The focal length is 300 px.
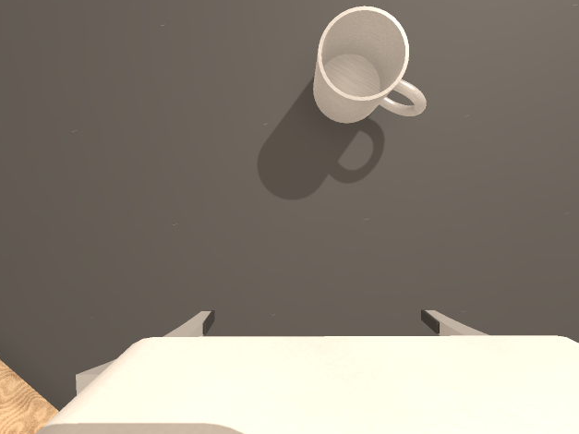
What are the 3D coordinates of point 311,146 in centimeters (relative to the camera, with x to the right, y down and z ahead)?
(2.5, -7.8, 32.9)

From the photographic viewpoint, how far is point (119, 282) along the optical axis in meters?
0.349

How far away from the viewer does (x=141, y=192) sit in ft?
1.113

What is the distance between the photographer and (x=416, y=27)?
0.315 meters

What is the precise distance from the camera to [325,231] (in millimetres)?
336

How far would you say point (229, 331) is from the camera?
34.9 cm

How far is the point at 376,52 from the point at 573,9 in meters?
0.219

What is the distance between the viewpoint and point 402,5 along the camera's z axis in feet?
1.031

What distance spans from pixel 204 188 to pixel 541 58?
0.390 m

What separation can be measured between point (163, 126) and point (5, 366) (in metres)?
0.351

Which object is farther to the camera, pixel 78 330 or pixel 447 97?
pixel 78 330

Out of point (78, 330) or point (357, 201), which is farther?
point (78, 330)

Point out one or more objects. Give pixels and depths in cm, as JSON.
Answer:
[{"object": "mug", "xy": [363, 66], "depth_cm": 31.7}]

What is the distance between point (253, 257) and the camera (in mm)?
341

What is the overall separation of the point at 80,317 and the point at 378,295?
354 mm

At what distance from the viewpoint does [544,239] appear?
1.080 feet

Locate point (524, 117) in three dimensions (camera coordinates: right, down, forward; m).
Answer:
(0.255, -0.107, 0.319)
